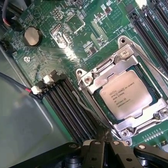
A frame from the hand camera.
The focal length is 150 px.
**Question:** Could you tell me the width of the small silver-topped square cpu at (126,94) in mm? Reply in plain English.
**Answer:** Just about 43 millimetres.

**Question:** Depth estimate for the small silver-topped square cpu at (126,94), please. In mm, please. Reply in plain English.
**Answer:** It's about 152 millimetres away.

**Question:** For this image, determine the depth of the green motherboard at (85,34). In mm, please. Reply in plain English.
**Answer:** Looks like 160 millimetres.

